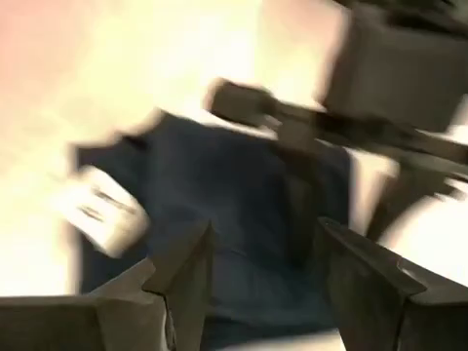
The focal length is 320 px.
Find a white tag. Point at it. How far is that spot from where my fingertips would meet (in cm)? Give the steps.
Where the fingertips would meet: at (263, 234), depth ≈ 11.0 cm
White tag: at (99, 208), depth ≈ 21.9 cm
Ahead = object depth - fingertip depth = 21.9 - 11.0 = 10.9 cm
Right of the fingertips ≈ -10.3 cm
Down from the fingertips ≈ 0.1 cm
Straight-line distance = √(ahead² + right² + down²) = √(10.9² + (-10.3)² + 0.1²) = 15.0 cm
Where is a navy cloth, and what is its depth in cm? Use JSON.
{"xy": [202, 172], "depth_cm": 25.5}
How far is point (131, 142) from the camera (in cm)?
25.7
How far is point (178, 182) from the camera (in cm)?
24.5
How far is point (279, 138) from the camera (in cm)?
17.7
